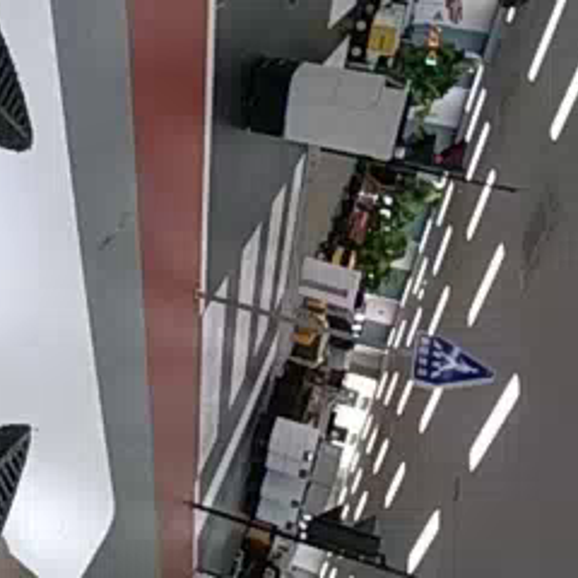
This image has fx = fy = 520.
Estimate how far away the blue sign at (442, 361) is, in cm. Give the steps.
Actual size ≈ 42.0 cm
Endpoints: (413, 361), (480, 361)
Apparent size = 480 − 413 = 67 px
Distance from the camera = focal length × actual size ÷ apparent size = 520 × 42.0 ÷ 67 = 326.0 cm
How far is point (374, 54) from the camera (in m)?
8.097
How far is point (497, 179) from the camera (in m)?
7.948
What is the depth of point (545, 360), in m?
4.437
